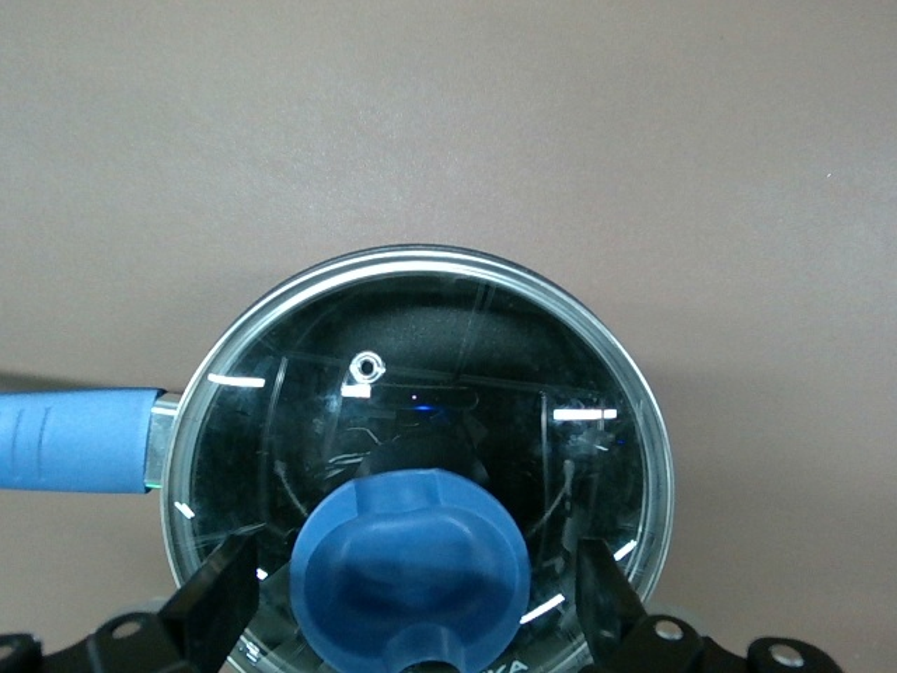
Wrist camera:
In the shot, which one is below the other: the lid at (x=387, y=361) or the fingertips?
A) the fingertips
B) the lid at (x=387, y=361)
A) the fingertips
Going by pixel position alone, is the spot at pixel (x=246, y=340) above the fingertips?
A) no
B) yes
B) yes
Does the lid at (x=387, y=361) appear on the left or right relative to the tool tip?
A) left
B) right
A) left
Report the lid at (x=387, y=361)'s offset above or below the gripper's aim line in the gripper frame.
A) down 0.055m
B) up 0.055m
B) up 0.055m
